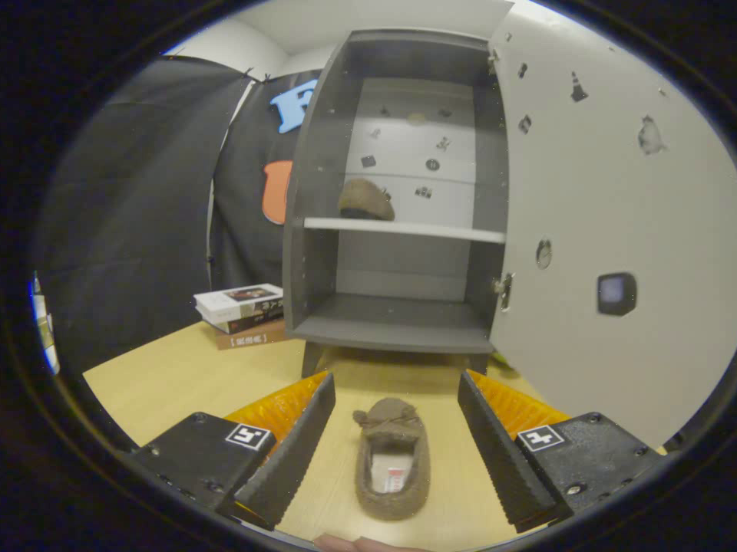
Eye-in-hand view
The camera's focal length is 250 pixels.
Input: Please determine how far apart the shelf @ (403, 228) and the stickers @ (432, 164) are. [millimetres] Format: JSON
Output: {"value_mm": 354}
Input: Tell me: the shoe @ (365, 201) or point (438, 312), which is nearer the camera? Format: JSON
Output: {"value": "shoe @ (365, 201)"}
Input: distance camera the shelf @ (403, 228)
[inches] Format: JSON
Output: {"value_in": 14.6}
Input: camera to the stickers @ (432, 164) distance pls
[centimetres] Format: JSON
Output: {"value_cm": 58.8}
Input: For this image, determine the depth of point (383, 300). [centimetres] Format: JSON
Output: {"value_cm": 57.0}
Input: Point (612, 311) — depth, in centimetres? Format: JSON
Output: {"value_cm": 11.8}
